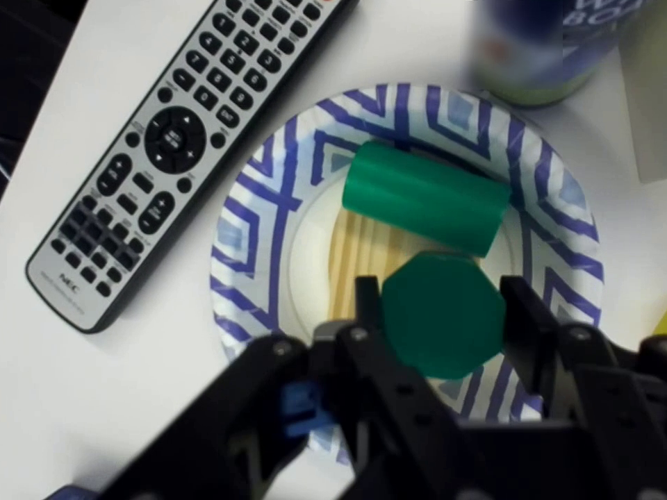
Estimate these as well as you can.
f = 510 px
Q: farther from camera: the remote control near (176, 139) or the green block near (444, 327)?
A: The remote control, by depth.
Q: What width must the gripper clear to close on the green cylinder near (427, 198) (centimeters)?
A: Best guess: 3.0 cm.
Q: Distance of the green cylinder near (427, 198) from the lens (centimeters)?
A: The green cylinder near (427, 198) sits about 19.8 cm away.
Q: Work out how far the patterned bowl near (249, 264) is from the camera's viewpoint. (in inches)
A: Looks like 8.5 in.
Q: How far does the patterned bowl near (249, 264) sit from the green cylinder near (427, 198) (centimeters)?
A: That's roughly 7.9 cm.
